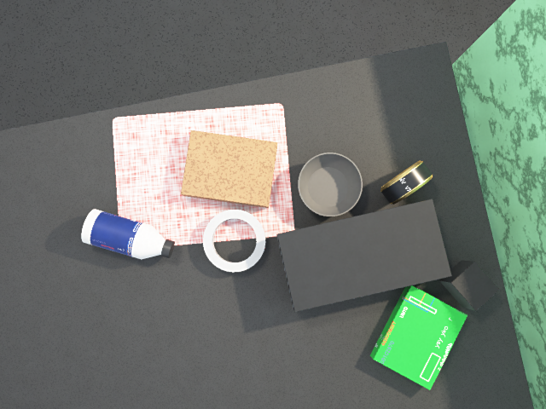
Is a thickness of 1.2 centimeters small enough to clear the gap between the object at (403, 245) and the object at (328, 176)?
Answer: No.
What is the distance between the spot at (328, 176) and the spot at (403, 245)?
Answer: 17.8 centimeters.
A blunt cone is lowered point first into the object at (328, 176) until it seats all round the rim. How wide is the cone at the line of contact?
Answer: 10.4 centimeters.
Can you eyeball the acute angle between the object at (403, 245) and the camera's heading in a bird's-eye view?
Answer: 76 deg.
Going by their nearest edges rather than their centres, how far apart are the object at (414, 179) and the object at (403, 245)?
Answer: 0.6 centimeters.
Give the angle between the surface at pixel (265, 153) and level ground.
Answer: 0 deg.
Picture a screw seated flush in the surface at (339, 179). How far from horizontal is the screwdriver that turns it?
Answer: 90 deg.
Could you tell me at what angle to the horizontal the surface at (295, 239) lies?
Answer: 0 deg.
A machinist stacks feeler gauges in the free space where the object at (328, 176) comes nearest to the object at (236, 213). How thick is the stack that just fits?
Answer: 8.1 centimeters.
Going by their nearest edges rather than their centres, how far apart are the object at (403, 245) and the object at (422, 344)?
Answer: 0.5 centimeters.
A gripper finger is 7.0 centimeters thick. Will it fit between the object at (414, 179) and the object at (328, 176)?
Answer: No.
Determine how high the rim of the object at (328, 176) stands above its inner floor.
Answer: 3.7 centimeters.
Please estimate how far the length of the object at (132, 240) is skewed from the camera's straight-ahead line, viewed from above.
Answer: 75 deg.
